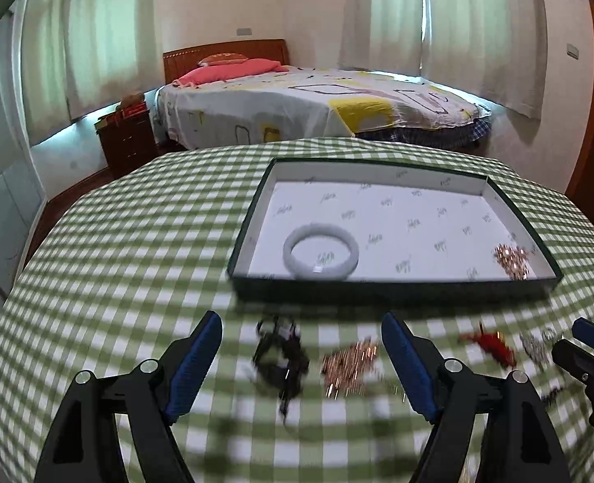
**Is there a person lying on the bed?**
No, nobody is on the bed.

**From this vantage point, how far off is the shallow green tray at 385,287?**
About 169 mm

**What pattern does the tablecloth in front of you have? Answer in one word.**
Checkered

**400 mm: is the bed at 302,103 farther than that from the camera?**
Yes

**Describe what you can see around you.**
You are over a table with a green and white checked cloth, with dark gripper fingers in the foreground. A shallow dark-rimmed box with a white inside holds a white ring and a small coppery ornament, and several small ornaments lie on the cloth in front of it. Behind the table is a bedroom with a bed, a small dark wooden cabinet and pale curtains.

**is the camera less than 120 mm away from the point at 512,262**
No

